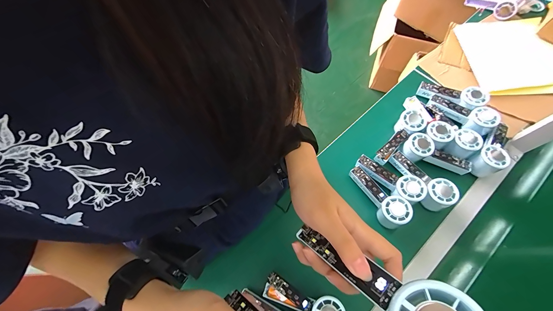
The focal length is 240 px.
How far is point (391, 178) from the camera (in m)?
0.524
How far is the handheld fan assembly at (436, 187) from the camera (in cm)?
53.9
